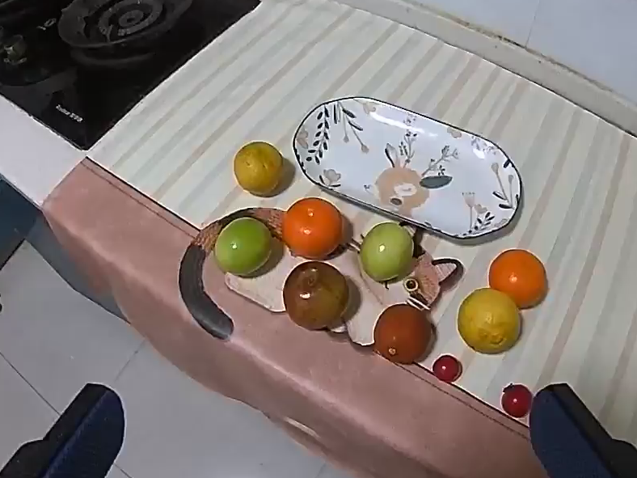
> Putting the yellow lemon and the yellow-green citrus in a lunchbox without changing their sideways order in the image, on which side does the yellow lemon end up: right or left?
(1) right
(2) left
(1)
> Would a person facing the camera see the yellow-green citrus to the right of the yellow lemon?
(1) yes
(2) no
(1)
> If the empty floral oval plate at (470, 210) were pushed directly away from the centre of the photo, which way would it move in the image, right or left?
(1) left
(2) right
(2)
